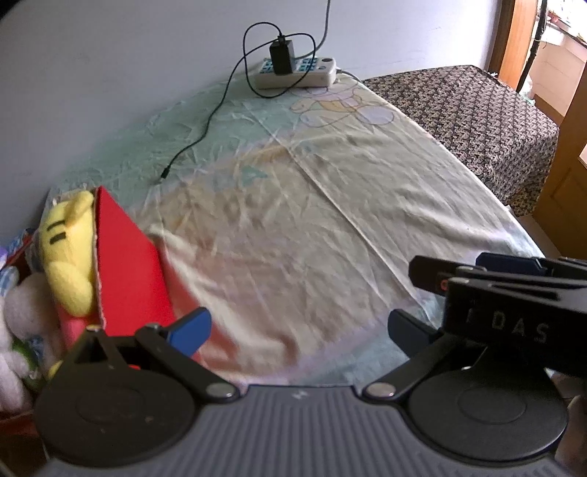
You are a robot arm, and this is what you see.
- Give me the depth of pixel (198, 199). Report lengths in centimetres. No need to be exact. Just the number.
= 35
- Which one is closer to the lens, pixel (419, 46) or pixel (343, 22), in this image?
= pixel (343, 22)
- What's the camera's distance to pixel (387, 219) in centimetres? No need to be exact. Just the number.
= 30
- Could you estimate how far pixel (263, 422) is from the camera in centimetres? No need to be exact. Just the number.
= 5
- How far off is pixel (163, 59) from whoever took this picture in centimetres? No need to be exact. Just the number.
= 43
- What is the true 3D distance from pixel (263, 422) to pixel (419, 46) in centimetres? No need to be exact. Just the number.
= 101
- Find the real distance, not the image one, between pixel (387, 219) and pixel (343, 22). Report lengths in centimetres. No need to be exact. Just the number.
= 59
